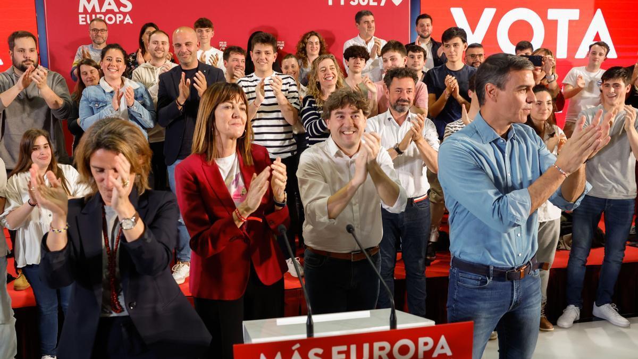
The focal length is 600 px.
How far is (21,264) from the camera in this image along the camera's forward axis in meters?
3.63

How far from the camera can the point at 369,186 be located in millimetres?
2871

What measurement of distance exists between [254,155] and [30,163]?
1882 mm

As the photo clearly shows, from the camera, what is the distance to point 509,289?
2.20m

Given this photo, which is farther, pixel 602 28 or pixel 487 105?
pixel 602 28

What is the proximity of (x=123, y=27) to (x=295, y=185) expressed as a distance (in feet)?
10.8

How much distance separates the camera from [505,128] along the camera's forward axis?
2240 millimetres

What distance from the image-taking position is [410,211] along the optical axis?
3777 millimetres

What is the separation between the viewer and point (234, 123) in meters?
2.59

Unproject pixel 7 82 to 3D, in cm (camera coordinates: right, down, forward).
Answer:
(-249, -78, 480)

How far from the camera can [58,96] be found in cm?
475

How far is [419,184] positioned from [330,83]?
1.01m

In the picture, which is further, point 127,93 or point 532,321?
point 127,93

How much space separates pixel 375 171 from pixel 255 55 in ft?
7.04

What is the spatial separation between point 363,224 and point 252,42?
225 cm

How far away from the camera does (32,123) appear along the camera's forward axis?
15.9 feet

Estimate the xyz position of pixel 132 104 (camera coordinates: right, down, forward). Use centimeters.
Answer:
(-132, -53, 425)

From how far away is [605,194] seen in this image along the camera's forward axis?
4258 mm

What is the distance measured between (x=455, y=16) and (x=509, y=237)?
5801 millimetres

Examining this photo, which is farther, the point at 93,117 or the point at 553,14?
the point at 553,14

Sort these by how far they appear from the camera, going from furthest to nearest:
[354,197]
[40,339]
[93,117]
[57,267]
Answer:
[93,117] > [40,339] > [354,197] > [57,267]

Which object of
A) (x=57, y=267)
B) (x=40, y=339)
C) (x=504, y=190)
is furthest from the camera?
(x=40, y=339)

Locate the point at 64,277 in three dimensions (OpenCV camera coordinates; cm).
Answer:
(-79, 30, 186)
